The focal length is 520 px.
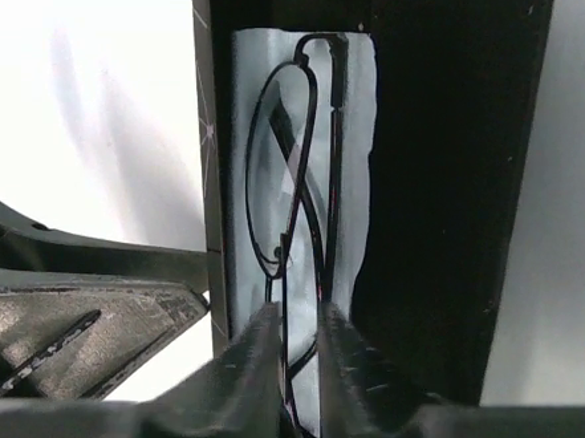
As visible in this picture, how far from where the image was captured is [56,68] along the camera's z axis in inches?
11.82

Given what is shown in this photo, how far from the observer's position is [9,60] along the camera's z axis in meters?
0.356

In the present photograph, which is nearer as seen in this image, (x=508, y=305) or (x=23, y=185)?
(x=508, y=305)

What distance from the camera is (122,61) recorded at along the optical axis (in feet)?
0.785

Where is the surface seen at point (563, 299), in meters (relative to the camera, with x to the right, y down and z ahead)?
(0.060, 0.018, 0.112)

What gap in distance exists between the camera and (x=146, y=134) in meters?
0.238

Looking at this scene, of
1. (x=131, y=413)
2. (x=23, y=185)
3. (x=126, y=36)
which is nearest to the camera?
(x=131, y=413)

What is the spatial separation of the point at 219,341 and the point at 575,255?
10.9 cm

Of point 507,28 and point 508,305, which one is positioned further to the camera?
point 508,305

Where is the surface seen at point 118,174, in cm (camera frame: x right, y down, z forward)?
(-8.9, -2.3, 27.0)

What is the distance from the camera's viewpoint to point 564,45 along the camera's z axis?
102mm

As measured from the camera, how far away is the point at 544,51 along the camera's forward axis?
0.102 metres

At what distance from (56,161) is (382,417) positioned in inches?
12.54

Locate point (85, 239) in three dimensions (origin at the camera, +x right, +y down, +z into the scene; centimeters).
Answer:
(-8.7, 0.9, 22.0)

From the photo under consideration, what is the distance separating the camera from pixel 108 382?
179 mm

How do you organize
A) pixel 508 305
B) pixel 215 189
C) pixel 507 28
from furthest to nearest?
pixel 215 189, pixel 508 305, pixel 507 28

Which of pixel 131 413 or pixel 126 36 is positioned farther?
pixel 126 36

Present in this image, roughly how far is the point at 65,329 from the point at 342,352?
4.55 inches

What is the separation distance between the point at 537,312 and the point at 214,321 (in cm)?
9.9

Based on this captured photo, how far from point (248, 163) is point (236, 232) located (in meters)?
0.021

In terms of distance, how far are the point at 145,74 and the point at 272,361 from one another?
6.44 inches

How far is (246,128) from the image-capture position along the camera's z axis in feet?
0.484

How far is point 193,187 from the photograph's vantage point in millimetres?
219
